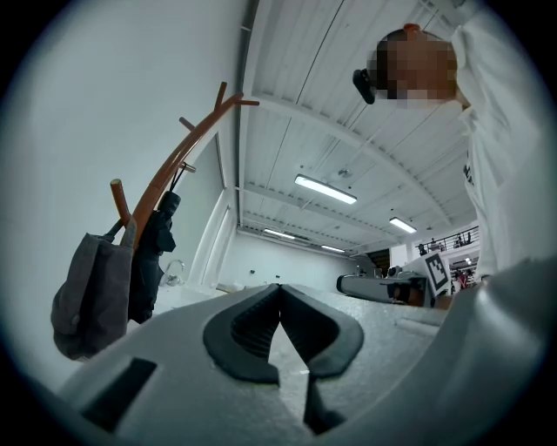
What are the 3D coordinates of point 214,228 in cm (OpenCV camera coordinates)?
(-127.0, 17.9, 245.9)

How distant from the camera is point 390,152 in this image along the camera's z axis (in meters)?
1.459

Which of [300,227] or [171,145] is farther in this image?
[300,227]

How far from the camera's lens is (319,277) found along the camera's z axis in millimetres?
4299

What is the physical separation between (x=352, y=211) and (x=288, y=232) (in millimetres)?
2060

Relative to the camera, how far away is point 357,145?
1371 mm

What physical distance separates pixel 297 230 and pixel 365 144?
10.513 ft

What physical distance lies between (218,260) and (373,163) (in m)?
3.956

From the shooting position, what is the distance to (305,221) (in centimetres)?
390.7

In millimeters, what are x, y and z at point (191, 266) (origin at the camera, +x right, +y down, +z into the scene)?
(-1462, 778, 1900)

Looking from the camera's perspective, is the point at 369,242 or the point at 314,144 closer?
the point at 314,144

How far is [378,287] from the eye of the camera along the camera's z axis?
136 mm

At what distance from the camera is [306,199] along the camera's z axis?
9.965 ft

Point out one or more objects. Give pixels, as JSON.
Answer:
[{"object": "umbrella", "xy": [153, 253]}]

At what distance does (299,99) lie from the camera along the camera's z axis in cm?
120.2

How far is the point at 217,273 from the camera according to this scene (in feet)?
10.454

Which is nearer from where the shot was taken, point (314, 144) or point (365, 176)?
point (314, 144)

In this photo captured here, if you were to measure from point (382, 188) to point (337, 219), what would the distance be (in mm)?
1347
